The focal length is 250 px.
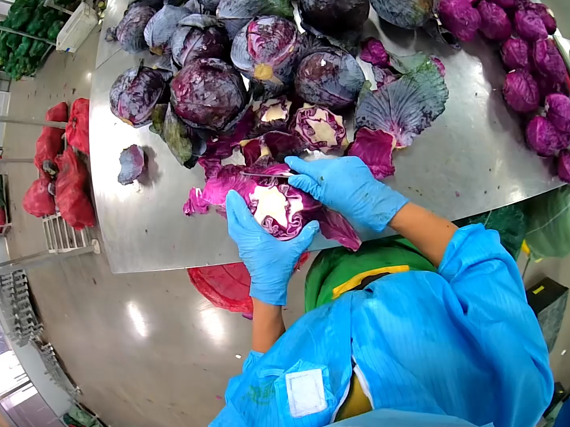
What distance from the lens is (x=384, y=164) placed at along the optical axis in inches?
16.93

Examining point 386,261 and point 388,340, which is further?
point 386,261

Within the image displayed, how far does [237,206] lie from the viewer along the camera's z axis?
14.21 inches

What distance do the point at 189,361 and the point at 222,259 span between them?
172.0cm

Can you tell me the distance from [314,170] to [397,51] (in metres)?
0.365

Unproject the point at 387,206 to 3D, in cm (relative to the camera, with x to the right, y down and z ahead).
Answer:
(13.5, -0.8, 30.2)

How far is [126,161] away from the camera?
555 millimetres

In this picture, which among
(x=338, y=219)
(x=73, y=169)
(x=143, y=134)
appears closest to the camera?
(x=338, y=219)

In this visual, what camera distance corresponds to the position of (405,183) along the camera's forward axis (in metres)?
0.436

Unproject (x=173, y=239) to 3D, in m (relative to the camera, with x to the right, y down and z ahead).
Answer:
(-0.278, 0.066, 0.565)

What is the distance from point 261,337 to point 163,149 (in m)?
0.484

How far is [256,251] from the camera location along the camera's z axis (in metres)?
0.345

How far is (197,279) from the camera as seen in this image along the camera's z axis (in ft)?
2.454

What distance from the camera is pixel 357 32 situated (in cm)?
39.9

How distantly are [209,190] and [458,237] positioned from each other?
45.0 cm

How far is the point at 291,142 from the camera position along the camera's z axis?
0.424 metres

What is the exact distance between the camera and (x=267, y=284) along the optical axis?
1.139 ft

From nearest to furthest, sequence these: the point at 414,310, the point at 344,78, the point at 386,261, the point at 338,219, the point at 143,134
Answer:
the point at 414,310 < the point at 344,78 < the point at 386,261 < the point at 338,219 < the point at 143,134

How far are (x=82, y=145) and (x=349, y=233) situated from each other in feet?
4.889

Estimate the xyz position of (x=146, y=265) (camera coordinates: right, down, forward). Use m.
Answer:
(-0.387, 0.150, 0.598)

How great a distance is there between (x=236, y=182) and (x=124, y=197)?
37.4 centimetres

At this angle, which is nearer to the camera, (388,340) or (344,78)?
(388,340)
